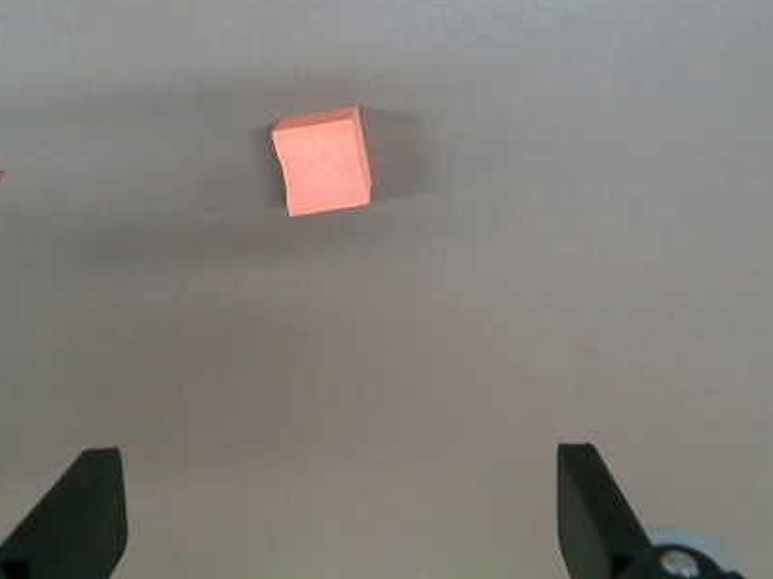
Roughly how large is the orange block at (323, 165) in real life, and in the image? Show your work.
Physical span ~ 6.7 cm
Edge pixels: (314, 115), (331, 208)
Span in pixels = sqrt((331 - 314)**2 + (208 - 115)**2) = 95 px
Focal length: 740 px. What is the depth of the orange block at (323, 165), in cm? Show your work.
Depth = focal length * physical span / span in pixels = 740 * 6.7 / 95 = 52.2 cm
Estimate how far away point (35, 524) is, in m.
0.12
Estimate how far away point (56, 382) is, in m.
0.63
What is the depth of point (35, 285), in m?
0.61
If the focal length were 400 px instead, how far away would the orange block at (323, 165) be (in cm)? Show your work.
Depth = focal length * physical span / span in pixels = 400 * 6.7 / 95 = 28.2 cm
